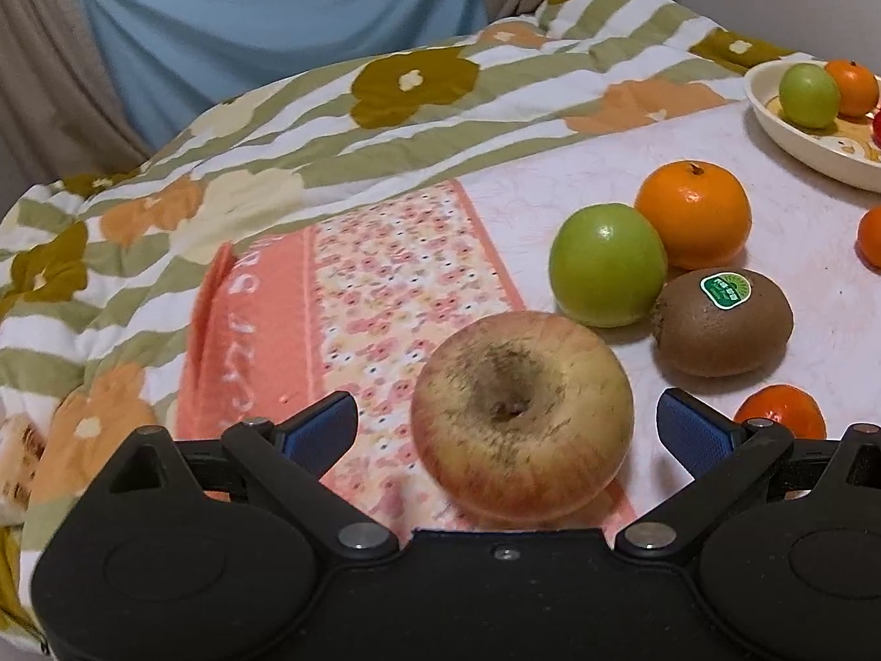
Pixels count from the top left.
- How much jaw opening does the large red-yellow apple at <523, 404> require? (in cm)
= 6.8
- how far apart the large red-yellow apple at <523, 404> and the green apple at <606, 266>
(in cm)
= 8.2
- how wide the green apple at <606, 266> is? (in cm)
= 5.3
